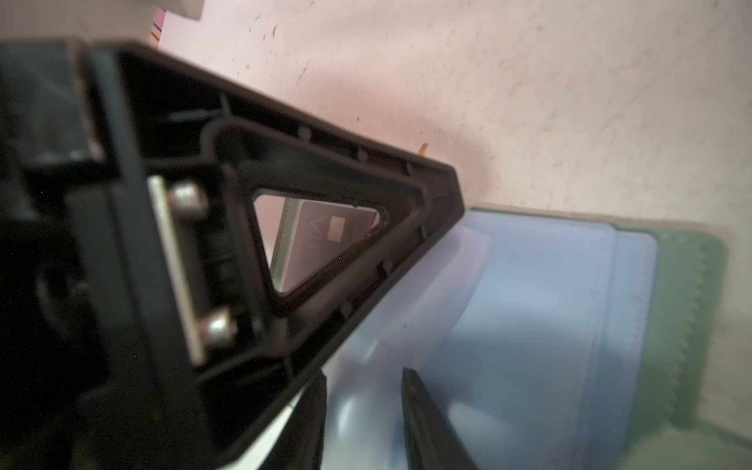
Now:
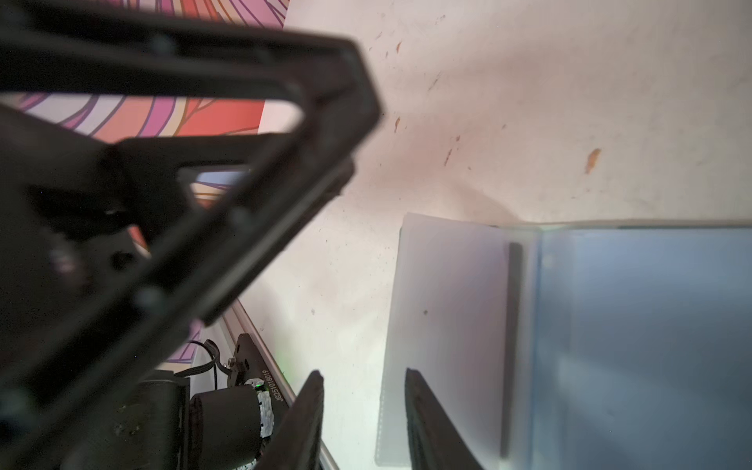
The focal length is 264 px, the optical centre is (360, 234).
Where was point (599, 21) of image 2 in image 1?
[428, 21]
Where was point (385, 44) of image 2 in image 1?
[263, 26]
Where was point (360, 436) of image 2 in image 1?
hidden
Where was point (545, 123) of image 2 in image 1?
[388, 117]
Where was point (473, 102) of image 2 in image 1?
[334, 93]
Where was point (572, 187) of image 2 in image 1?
hidden
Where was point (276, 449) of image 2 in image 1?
on the gripper
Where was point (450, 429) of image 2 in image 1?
on the gripper
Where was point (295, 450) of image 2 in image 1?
on the gripper
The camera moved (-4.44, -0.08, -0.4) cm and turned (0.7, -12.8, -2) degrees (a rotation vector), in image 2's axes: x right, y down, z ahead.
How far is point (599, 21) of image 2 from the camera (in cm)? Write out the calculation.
Same point in image 1: (428, 21)
Lens distortion: small, but non-square pixels can throw off triangulation
Depth ≈ 11.5 cm
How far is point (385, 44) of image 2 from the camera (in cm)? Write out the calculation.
Same point in image 1: (263, 26)
Lens distortion: small, but non-square pixels can throw off triangulation
Depth ≈ 22.4 cm
